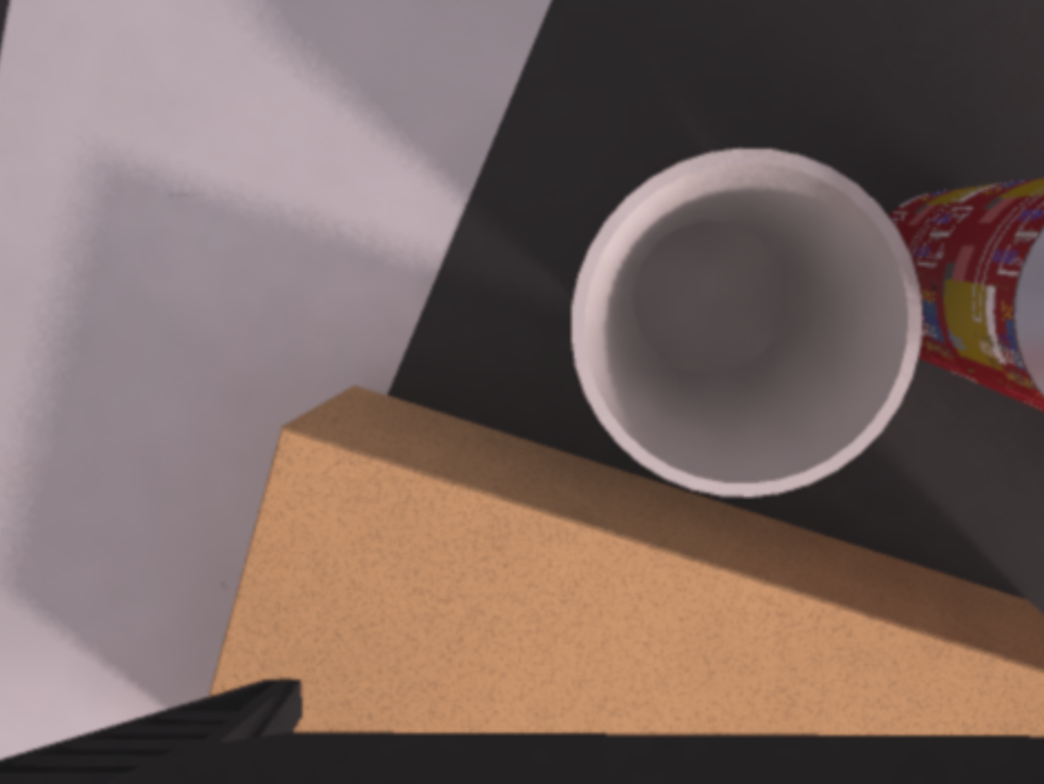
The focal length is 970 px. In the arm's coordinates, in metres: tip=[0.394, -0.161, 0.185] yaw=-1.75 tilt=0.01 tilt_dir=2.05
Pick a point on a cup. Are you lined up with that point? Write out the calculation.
Cup: at (746, 321)
Where the gripper would land: (662, 427)
Error right in the picture ~ 0.030 m
Error up in the picture ~ 0.021 m
Picture right, in the arm's axes = (cos(yaw), sin(yaw)) = (cos(-1.75), sin(-1.75)) = (-0.178, -0.984)
Picture up, in the arm's axes = (-sin(yaw), cos(yaw)) = (0.984, -0.178)
Move = error right * picture right + error up * picture up = 0.030 * (-0.178, -0.984) + 0.021 * (0.984, -0.178) = (0.015, -0.033) m
Goal = tip + move = (0.394, -0.161) + (0.015, -0.033) = (0.409, -0.194) m
Length of the move = sqrt(0.015**2 + (-0.033)**2) = 0.036 m
Lined up (within 0.02 m)? 0.036 >= 0.02, so no
